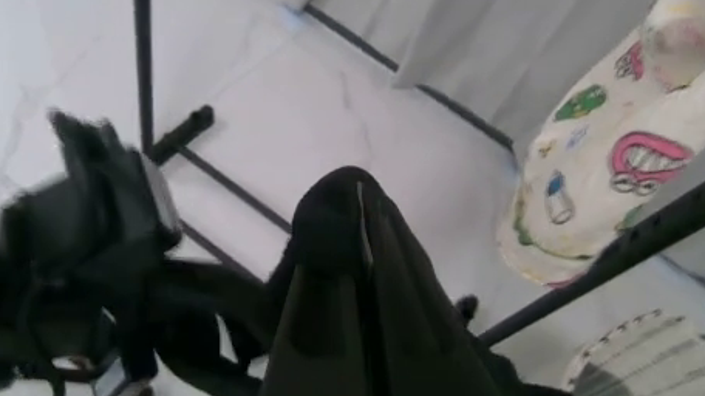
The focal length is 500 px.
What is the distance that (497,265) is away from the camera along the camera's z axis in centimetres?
118.3

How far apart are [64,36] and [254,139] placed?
516 mm

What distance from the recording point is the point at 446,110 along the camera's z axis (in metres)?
1.400

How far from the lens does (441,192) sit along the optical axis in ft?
4.088

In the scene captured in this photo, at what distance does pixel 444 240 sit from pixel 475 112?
0.413 m

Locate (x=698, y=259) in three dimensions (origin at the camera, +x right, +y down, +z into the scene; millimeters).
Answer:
(860, 154, 1324)

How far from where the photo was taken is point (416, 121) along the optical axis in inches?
52.98

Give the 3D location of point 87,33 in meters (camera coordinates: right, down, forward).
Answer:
(-0.638, -0.397, 1.167)

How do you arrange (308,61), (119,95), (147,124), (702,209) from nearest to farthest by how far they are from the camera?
(702,209) < (147,124) < (119,95) < (308,61)

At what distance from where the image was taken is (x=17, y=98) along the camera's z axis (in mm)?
1017

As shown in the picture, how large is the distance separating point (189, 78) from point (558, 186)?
1.000m

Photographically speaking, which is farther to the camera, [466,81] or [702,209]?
[466,81]

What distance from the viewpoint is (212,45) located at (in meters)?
1.271

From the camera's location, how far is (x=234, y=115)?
1.174 meters

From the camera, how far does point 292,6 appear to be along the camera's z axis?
1397mm

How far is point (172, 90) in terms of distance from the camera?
1157 millimetres

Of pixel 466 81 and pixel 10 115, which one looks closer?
pixel 10 115

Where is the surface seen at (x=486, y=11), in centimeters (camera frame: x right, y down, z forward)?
(31.2, -44.0, 123.4)

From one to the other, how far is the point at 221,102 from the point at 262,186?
24.6cm

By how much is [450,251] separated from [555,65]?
50.3cm

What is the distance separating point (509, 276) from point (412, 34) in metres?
0.659

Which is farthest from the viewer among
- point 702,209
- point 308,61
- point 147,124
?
point 308,61

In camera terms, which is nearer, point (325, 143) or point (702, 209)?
point (702, 209)
